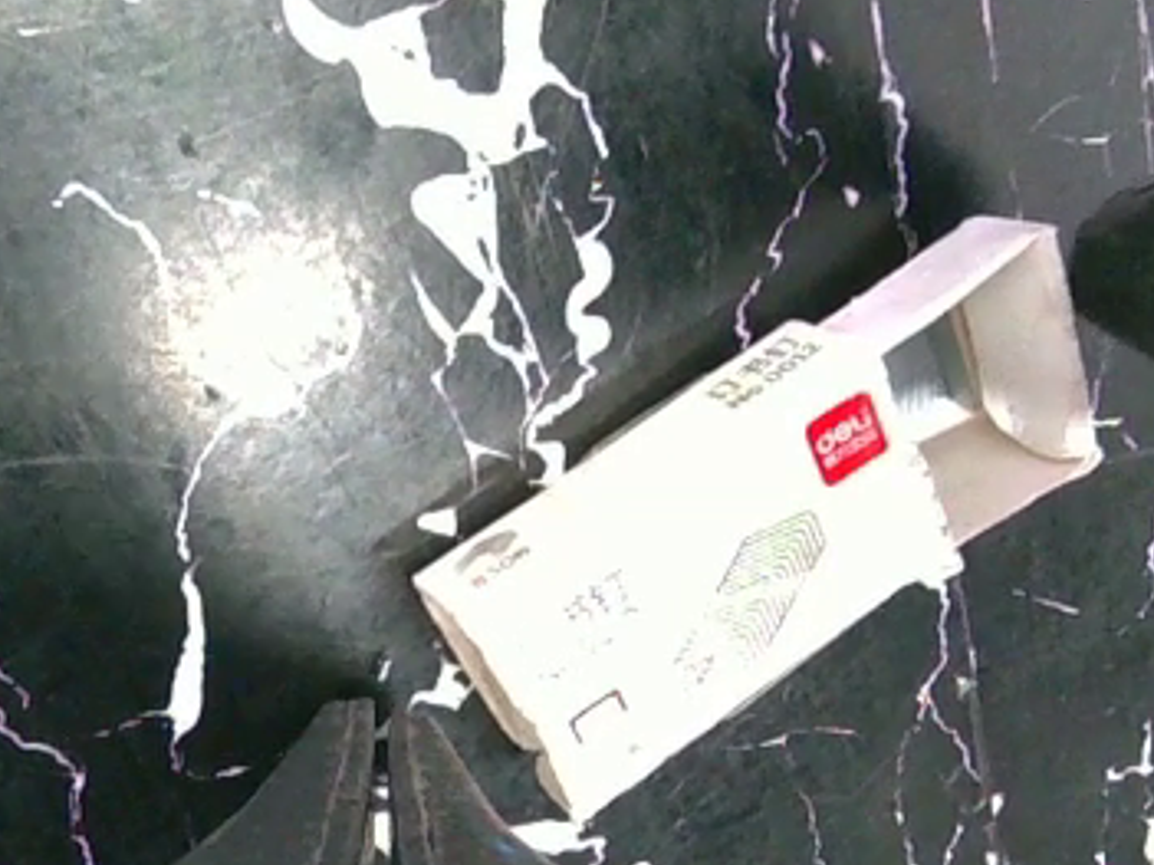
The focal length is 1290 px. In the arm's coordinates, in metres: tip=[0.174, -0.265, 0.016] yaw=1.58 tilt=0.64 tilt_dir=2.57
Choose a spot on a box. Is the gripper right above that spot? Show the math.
Box: pixel (823, 475)
Going straight down, the gripper lands at: (377, 739)
Gap right in the image ≈ 0.043 m
Gap up in the image ≈ 0.033 m
Image right, in the arm's axes = (cos(yaw), sin(yaw)) = (cos(1.58), sin(1.58)) = (-0.009, 1.000)
Image up, in the arm's axes = (-sin(yaw), cos(yaw)) = (-1.000, -0.009)
Move = gap right · image right + gap up · image up = 0.043 · (-0.009, 1.000) + 0.033 · (-1.000, -0.009) = (-0.033, 0.043) m
Goal = tip + move = (0.174, -0.265) + (-0.033, 0.043) = (0.141, -0.222) m
Length of the move = √((-0.033)² + 0.043²) = 0.054 m
Lined up (within 0.02 m)? 0.054 ≥ 0.02, so no
